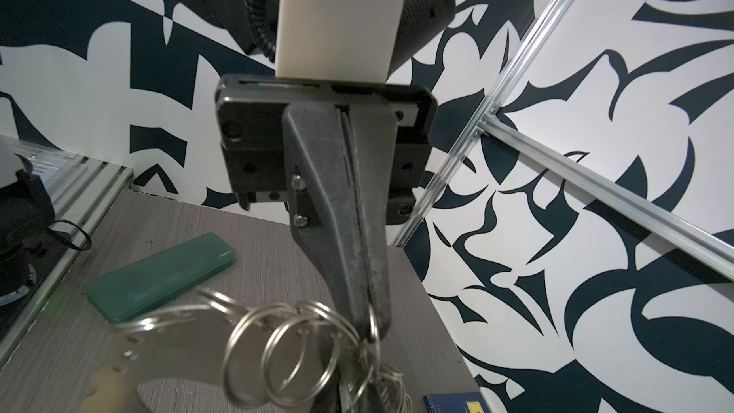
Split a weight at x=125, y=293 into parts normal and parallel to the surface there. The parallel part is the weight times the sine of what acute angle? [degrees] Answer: 5 deg
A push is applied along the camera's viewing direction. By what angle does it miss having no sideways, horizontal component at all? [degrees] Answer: 66 deg
